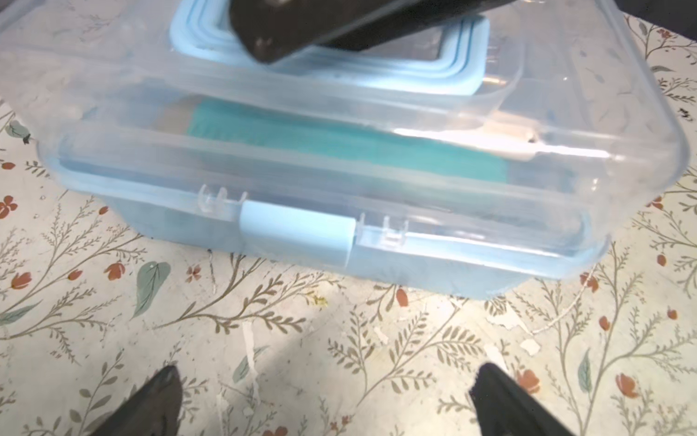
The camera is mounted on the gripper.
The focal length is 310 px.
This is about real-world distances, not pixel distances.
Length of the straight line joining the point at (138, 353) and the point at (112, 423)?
Around 12.7 cm.
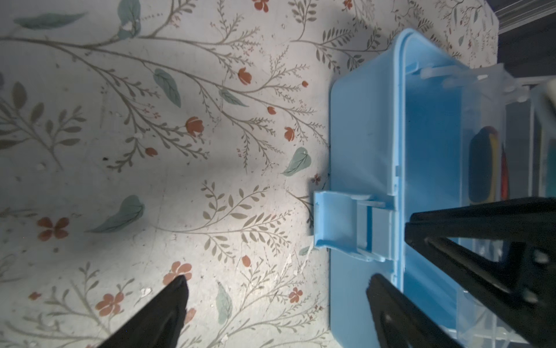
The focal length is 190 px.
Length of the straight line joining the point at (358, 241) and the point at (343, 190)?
Around 4.2 cm.
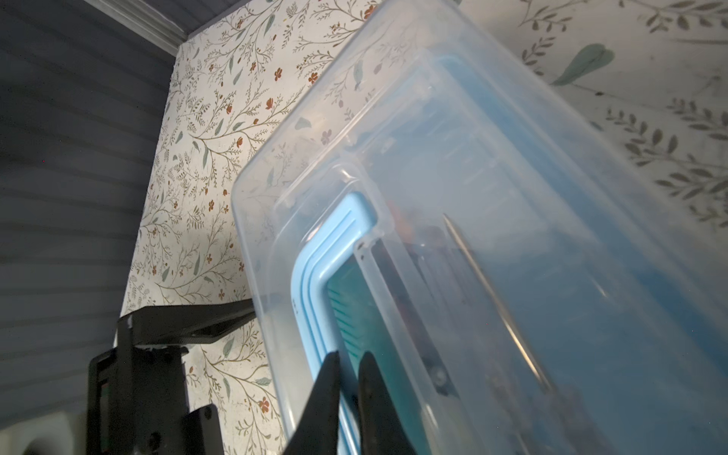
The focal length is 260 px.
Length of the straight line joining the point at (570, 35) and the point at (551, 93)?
Around 3.9 cm.
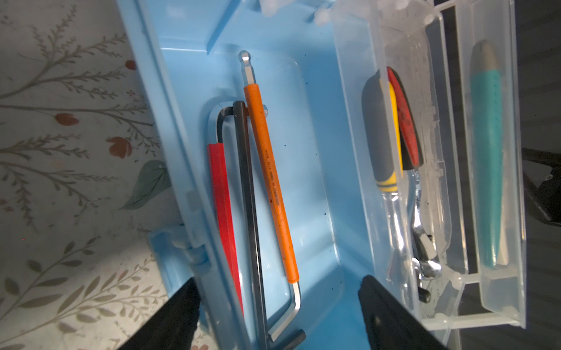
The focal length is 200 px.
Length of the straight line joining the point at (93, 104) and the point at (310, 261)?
Around 19.8 cm.
